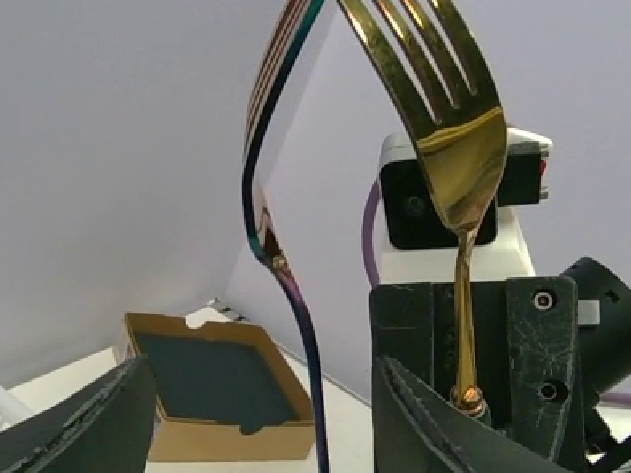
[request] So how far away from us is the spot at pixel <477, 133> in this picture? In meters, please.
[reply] Estimated at 0.116 meters.
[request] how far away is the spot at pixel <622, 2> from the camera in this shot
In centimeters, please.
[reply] Somewhere near 78.8 centimeters.
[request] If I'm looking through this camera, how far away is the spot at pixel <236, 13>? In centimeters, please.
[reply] Maybe 74.8 centimeters.
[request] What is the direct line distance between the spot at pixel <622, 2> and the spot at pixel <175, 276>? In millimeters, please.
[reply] 676 millimeters or so.
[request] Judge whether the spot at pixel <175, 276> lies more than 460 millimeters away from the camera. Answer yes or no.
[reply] Yes.
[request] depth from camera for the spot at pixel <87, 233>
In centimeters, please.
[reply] The camera is 70.0 centimeters from the spot at pixel <87, 233>.
